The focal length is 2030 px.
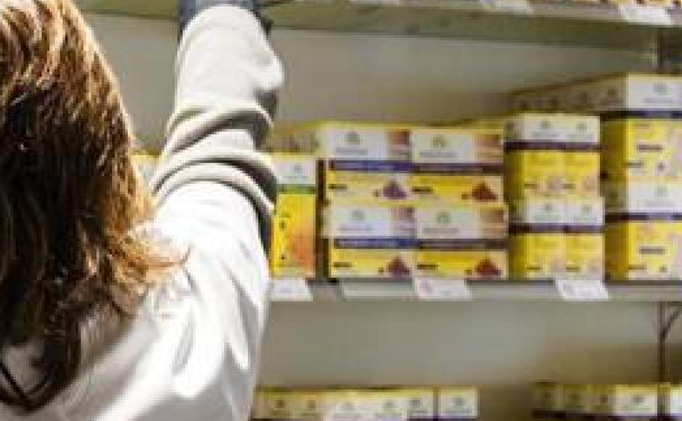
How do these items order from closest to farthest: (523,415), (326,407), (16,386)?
(16,386), (326,407), (523,415)

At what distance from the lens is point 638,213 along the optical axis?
4482 millimetres

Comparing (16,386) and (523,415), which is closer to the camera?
(16,386)

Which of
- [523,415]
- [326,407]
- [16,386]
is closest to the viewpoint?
[16,386]

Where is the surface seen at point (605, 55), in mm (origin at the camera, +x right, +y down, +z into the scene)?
(662, -388, 5122)

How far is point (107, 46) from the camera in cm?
442

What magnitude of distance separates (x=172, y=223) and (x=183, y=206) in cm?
4

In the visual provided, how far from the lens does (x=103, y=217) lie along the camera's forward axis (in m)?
1.94

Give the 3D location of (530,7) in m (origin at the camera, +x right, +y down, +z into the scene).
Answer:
(0.40, -0.43, 4.29)

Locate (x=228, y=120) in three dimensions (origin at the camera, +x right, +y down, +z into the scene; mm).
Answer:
(-124, -99, 2244)

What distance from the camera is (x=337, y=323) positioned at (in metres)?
4.69

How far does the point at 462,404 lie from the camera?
430cm

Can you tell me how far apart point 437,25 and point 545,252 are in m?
0.64

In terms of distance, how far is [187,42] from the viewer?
2358mm

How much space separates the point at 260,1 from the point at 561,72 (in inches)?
45.9

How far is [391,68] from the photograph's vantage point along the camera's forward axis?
4.80 meters

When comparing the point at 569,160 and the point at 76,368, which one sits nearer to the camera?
the point at 76,368

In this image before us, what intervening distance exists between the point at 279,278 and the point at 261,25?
159 cm

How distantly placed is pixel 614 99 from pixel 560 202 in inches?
12.2

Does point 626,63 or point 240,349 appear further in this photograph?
point 626,63

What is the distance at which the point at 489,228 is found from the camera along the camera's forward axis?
4.33m

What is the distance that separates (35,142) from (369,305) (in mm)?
2870

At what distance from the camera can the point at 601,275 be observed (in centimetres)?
442
